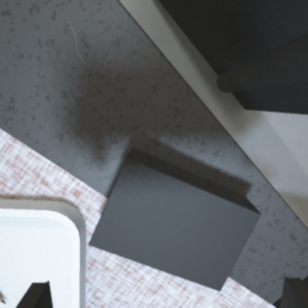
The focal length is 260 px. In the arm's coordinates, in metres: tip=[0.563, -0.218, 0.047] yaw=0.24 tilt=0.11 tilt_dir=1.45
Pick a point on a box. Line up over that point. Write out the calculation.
Box: pixel (175, 221)
Spot straight below the gripper: (166, 215)
Error right in the picture: about 0.007 m
Error up in the picture: about -0.006 m
Picture right, in the arm's axes = (cos(yaw), sin(yaw)) = (cos(0.24), sin(0.24)) = (0.971, 0.238)
Picture up, in the arm's axes = (-sin(yaw), cos(yaw)) = (-0.238, 0.971)
Move = error right * picture right + error up * picture up = 0.007 * (0.971, 0.238) + (-0.006) * (-0.238, 0.971) = (0.008, -0.004) m
Goal = tip + move = (0.563, -0.218) + (0.008, -0.004) = (0.571, -0.222) m
Length of the move = sqrt(0.008^2 + (-0.004)^2) = 0.009 m
Already lined up (within 0.02 m)? 0.009 < 0.02, so yes
